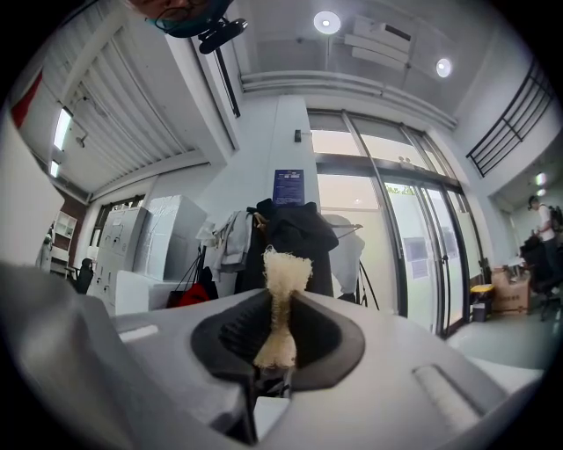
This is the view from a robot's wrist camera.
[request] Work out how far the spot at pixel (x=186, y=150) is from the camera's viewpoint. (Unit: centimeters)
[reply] 152.0 cm
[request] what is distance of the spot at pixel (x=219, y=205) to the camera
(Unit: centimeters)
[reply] 126.3 cm
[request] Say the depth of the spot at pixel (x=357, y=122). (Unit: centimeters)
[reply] 232.4 cm
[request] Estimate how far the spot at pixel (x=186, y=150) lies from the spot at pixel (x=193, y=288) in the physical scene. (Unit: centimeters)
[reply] 190.4 cm
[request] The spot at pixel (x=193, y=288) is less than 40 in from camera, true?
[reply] Yes
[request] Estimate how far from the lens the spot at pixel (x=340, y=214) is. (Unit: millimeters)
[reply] 1558 mm
